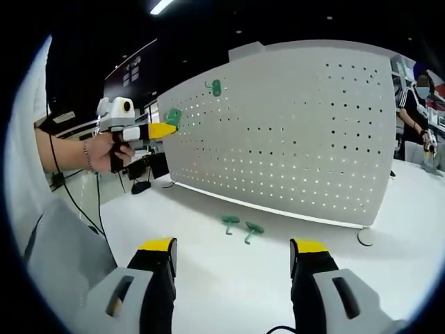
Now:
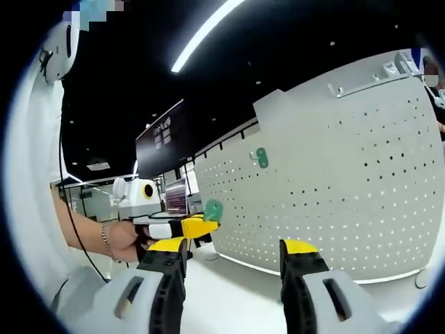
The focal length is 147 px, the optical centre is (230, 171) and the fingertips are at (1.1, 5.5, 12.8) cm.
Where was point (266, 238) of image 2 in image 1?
[222, 170]
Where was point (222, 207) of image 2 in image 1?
[180, 117]
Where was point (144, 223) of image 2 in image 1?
[120, 129]
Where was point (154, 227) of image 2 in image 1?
[127, 132]
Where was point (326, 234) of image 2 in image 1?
[277, 171]
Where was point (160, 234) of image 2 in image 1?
[132, 136]
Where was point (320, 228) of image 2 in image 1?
[271, 165]
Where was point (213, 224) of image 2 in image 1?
[172, 127]
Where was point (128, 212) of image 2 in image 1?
[109, 123]
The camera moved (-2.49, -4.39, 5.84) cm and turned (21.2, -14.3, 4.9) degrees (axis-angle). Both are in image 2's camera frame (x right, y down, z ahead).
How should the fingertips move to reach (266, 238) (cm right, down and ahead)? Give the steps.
In image 1: (222, 170)
Lens distortion: too large to triangulate
Depth ~ 33.7 cm
Right of the camera ~ 9.0 cm
Down from the camera ~ 17.0 cm
Offset = (right, down, depth) - fingertips = (9.0, 17.0, 33.7) - (1.1, 5.5, 12.8) = (7.9, 11.5, 20.9) cm
Between the fingers? no
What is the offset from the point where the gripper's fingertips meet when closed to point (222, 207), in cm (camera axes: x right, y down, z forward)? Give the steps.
In image 1: (180, 117)
Lens distortion: too large to triangulate
Depth ~ 19.9 cm
Right of the camera ~ -1.2 cm
Down from the camera ~ 5.0 cm
Offset = (right, down, depth) - fingertips = (-1.2, 5.0, 19.9) - (1.1, 5.5, 12.8) = (-2.3, -0.5, 7.1) cm
Between the fingers? no
